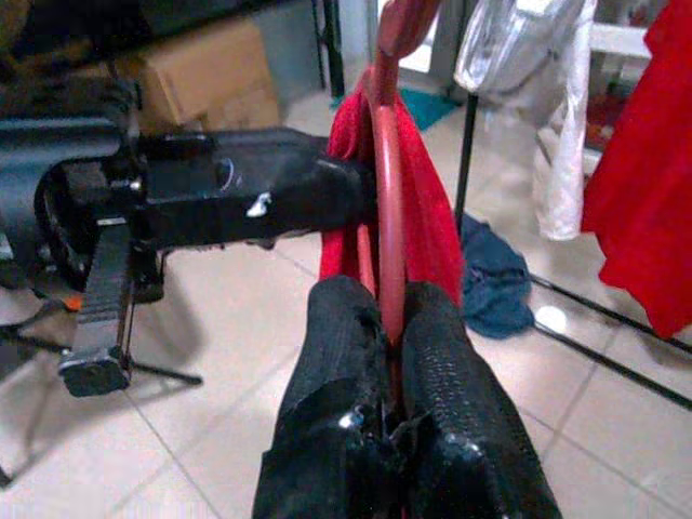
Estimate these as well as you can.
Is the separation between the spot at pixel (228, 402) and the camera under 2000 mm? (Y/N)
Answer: Y
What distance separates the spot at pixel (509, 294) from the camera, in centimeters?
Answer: about 106.9 cm
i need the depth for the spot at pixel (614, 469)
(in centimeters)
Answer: about 81.9 cm
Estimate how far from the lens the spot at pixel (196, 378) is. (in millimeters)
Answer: about 1059 mm
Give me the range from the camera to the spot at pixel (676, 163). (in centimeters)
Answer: about 70.7 cm
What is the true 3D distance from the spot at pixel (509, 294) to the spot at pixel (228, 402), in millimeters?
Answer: about 720 mm
